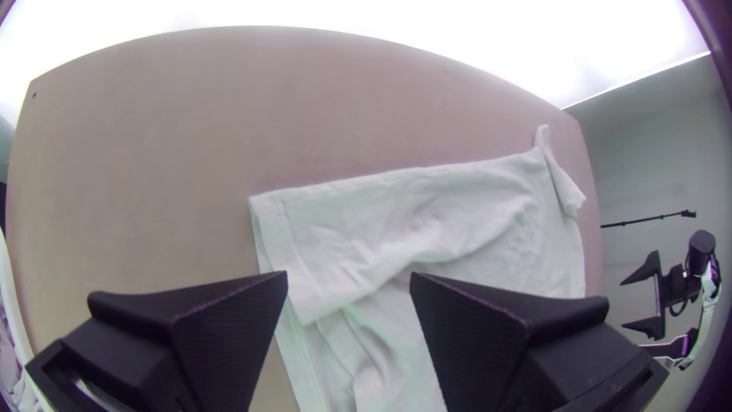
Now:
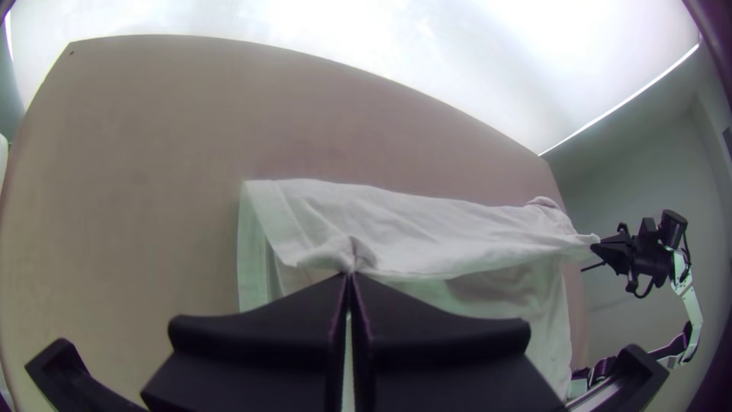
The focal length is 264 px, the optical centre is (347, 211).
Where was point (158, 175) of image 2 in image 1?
[165, 234]
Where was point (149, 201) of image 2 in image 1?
[164, 266]
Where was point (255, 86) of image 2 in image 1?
[254, 89]
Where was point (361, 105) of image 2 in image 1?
[387, 90]
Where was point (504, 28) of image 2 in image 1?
out of view
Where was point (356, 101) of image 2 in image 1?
[380, 86]
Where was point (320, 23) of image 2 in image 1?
out of view
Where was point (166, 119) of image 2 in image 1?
[156, 160]
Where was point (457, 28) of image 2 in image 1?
out of view
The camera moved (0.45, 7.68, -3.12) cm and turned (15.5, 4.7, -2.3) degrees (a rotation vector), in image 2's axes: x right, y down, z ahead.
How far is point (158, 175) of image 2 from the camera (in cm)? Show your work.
Same point in image 1: (165, 234)
Lens distortion: too large to triangulate
Estimated depth ~ 16.2 cm
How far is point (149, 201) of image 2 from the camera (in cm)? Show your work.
Same point in image 1: (164, 266)
Lens distortion: too large to triangulate
Estimated depth ~ 15.3 cm
